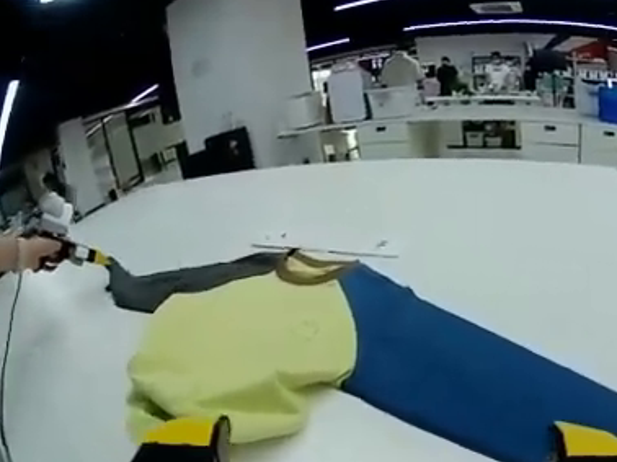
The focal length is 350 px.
Which is nearer to the camera, would you say: point (555, 133) or point (247, 252)?
Pretty sure it's point (247, 252).
Estimate how far from the lens point (361, 201) is.
Looks like 73.9 centimetres.
How far is point (464, 116) from me, looking through this camera?
About 205.1 centimetres from the camera.
Compute the depth of point (490, 461) in camera coordinates.
17.3 centimetres or so.
Give the depth of point (529, 113) relative to the camera.
Looks like 199.9 centimetres.
please estimate depth for point (519, 178)
I'd estimate 68.8 centimetres.
